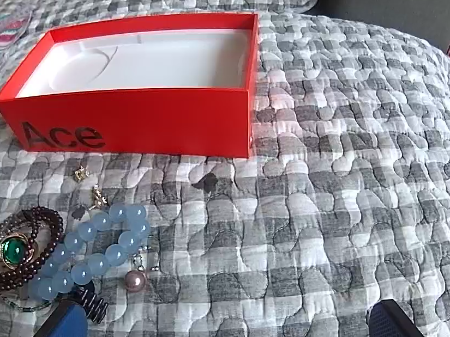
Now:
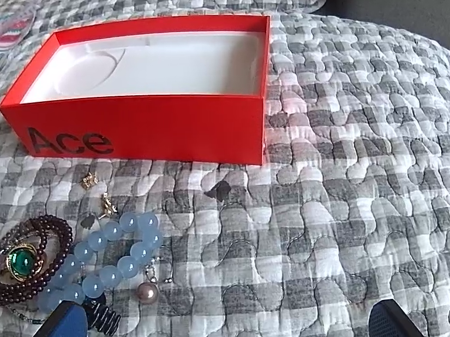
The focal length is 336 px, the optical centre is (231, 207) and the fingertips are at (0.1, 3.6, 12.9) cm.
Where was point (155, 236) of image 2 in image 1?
[143, 226]
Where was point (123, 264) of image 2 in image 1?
[110, 252]
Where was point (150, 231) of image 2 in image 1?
[138, 221]
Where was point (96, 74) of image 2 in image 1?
[89, 71]
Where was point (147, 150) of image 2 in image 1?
[137, 143]
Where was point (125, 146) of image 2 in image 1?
[116, 139]
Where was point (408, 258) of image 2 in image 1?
[393, 248]
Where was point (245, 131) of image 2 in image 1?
[232, 124]
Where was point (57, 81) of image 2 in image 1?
[51, 77]
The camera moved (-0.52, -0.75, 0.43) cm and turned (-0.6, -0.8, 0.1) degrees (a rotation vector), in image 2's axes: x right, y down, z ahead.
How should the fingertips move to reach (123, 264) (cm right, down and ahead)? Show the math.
Same point in image 1: (110, 252)
Lens distortion: small
Corrected for the turn = (110, 252) rotated by (0.6, 0.8, -0.1) degrees = (116, 248)
Parallax in y = 248 - 264 = -16 px
Pixels from centre = 248 - 207 = 41 px
Depth = (focal length · move down - pixels from centre · move ahead) / parallax = (336 · (-0.75) - 41 · 0.43) / (-16) = (-252 - 17.63) / (-16) = -269.63 / (-16) = 16.9 cm
Right of the camera ≈ -5.7 cm
Down from the camera ≈ 3.0 cm
Offset = (right, down, depth) - fingertips = (-5.7, 3.0, 16.9) - (0.1, 3.6, 12.9) = (-5.8, -0.6, 4.0) cm
Between the fingers? no
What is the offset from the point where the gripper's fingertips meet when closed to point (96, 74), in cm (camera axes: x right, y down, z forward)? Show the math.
Same point in image 1: (89, 71)
Lens distortion: too large to triangulate
Depth by eye ≈ 22.6 cm
Right of the camera ≈ -10.3 cm
Down from the camera ≈ -10.1 cm
Offset = (right, down, depth) - fingertips = (-10.3, -10.1, 22.6) - (0.1, 3.6, 12.9) = (-10.4, -13.7, 9.7) cm
Between the fingers? no
